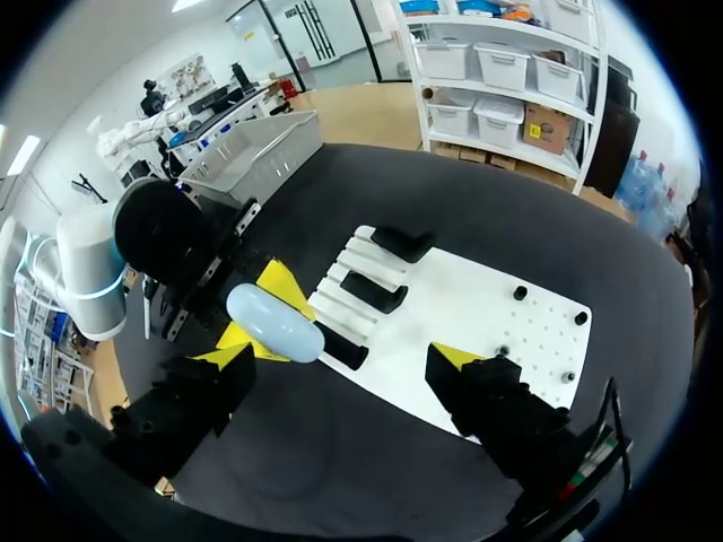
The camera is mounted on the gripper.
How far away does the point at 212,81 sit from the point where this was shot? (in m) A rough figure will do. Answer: 2.85m.
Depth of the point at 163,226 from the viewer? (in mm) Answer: 127mm.
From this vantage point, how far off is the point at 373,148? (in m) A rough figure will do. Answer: 0.40m.
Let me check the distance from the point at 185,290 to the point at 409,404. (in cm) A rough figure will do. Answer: 20cm.
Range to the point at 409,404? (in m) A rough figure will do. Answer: 0.17m.
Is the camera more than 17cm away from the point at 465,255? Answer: Yes.
